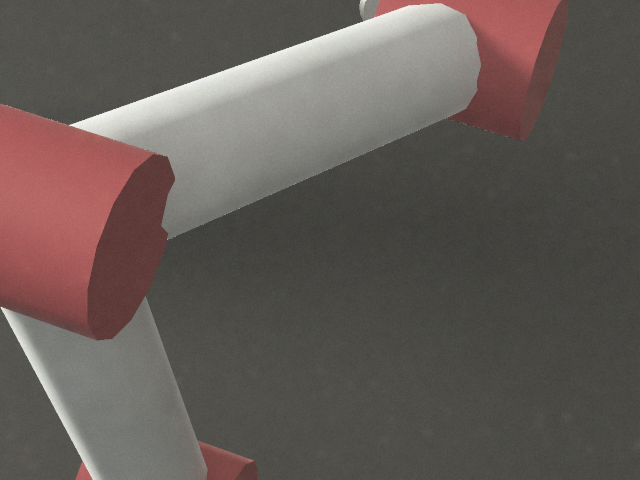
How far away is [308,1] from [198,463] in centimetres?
41.0

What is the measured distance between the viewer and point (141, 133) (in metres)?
0.467

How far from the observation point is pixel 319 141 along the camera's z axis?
1.680 feet

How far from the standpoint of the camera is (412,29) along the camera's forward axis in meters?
0.552

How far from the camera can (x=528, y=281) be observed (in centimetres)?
84.4

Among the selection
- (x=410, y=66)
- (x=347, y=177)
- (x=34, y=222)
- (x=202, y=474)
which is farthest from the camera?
(x=347, y=177)

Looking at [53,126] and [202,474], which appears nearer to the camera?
[53,126]

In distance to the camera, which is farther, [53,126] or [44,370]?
[44,370]

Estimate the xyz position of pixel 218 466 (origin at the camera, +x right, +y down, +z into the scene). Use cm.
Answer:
(-3.8, 8.6, 64.4)

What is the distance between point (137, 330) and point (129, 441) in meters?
0.063

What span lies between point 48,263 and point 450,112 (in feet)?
0.602

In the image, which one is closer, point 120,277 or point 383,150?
point 120,277

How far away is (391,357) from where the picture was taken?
81.6 centimetres

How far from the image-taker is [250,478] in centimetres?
66.3

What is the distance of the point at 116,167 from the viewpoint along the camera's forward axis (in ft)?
1.431

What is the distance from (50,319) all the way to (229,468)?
8.28 inches

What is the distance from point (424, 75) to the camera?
0.546 m

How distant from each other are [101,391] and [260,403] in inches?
11.32

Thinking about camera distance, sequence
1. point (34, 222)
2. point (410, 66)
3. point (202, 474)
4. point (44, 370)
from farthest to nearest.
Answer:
point (202, 474), point (410, 66), point (44, 370), point (34, 222)

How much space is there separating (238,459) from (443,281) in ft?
0.727

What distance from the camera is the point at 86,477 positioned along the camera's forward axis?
643 millimetres

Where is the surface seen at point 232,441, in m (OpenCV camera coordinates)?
(-0.040, 0.093, 0.787)

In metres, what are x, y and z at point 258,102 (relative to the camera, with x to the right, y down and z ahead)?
(-0.018, -0.040, 0.497)
